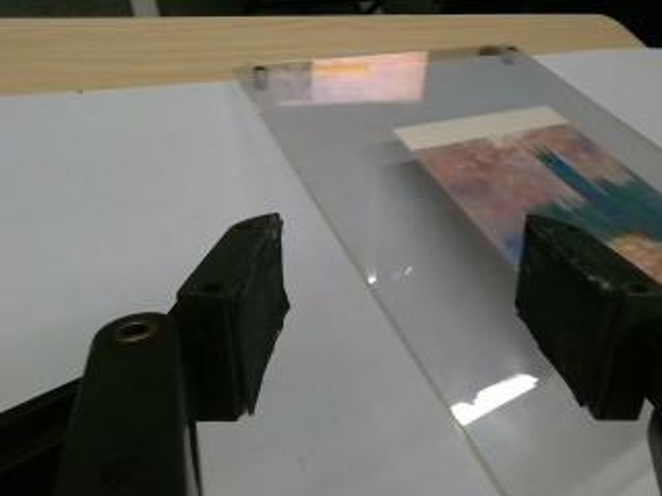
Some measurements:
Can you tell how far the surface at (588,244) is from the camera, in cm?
8.7 centimeters
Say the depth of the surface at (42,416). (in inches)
2.7 inches
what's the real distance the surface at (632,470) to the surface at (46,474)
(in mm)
236 millimeters
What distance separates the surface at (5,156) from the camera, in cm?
23.1 centimeters
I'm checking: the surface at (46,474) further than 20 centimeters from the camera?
no
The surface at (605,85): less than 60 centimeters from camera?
yes
